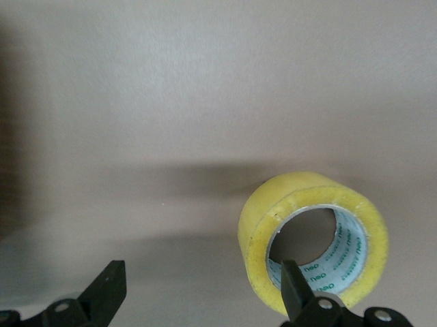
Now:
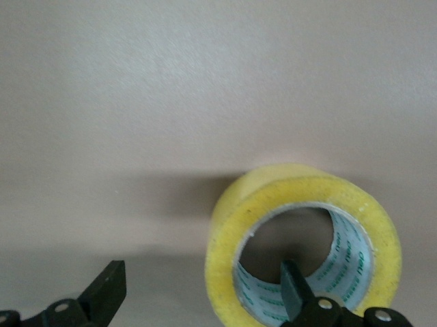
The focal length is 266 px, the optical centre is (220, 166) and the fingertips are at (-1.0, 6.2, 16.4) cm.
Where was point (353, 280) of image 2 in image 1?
[353, 258]
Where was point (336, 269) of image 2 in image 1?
[340, 251]
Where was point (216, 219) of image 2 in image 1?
[250, 218]
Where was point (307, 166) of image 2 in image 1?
[316, 174]
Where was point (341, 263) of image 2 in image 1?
[344, 247]
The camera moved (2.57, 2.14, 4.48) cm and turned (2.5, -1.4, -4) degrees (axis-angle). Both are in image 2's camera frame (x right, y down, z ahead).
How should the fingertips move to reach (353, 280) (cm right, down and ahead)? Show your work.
Same point in image 1: (353, 258)
Lens distortion: small
Without the rotation = (353, 258) rotated by (-2.5, 1.4, 4) degrees = (356, 282)
Disparity in x = 356 - 353 = 3 px, too small to triangulate
Depth by eye ≈ 15.9 cm
Right of the camera = (x - centre x) · depth / focal length = (353 - 220) · 15.9 / 266 = 8.0 cm
Down from the camera = (y - centre y) · depth / focal length = (280 - 166) · 15.9 / 266 = 6.8 cm
Offset = (right, down, depth) - fingertips = (8.0, 6.8, 15.9) - (-1.0, 6.2, 16.4) = (9.0, 0.6, -0.5) cm
Would the fingertips close on that exact spot? no
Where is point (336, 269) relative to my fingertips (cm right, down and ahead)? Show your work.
Same point in image 1: (340, 251)
Lens distortion: small
Without the rotation = (340, 251) rotated by (-2.5, 1.4, 4) degrees = (343, 274)
Disparity in x = 343 - 336 = 7 px, too small to triangulate
Depth by eye ≈ 17.8 cm
Right of the camera ≈ 7.9 cm
Down from the camera ≈ 7.0 cm
Offset = (right, down, depth) - fingertips = (7.9, 7.0, 17.8) - (-1.0, 6.2, 16.4) = (8.9, 0.8, 1.4) cm
Would the fingertips close on that exact spot? no
